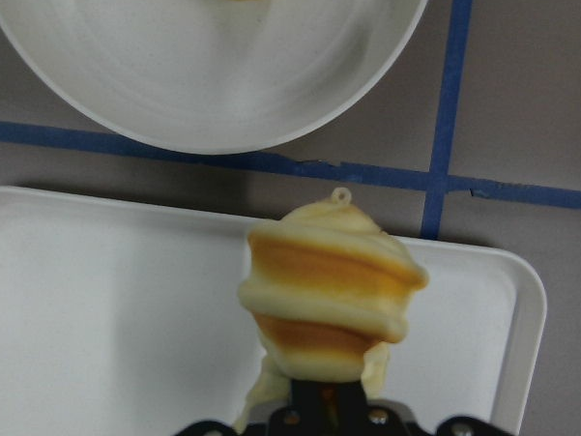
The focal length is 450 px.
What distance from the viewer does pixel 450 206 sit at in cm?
23.6

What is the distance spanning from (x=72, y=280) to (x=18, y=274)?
27mm

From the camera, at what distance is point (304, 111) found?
20.7 cm

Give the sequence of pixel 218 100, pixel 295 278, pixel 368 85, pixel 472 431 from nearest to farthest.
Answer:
pixel 472 431, pixel 295 278, pixel 368 85, pixel 218 100

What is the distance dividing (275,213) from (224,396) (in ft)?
0.34

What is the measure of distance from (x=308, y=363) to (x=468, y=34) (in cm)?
18.2

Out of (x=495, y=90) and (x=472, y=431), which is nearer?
(x=472, y=431)

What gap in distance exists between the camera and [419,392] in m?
0.25

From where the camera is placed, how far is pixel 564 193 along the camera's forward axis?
0.24 m

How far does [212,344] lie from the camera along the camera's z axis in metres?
0.24

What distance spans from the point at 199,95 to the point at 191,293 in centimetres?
10.1

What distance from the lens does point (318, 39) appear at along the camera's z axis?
0.707 feet

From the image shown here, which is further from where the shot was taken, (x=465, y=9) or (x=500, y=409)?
(x=500, y=409)

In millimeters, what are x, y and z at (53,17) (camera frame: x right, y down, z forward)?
(-107, -91, 203)

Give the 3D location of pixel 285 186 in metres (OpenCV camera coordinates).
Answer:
(-0.002, -0.016, 0.230)

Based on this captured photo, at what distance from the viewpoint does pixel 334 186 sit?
232mm

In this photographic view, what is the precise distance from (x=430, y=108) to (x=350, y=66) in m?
0.05

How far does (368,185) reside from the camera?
9.15 inches

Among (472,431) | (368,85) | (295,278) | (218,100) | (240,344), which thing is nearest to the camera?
(472,431)

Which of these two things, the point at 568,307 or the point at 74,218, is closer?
the point at 74,218

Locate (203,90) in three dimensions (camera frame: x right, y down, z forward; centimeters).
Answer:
(-4.2, -6.1, 21.6)

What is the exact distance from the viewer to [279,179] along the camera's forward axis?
0.23 metres
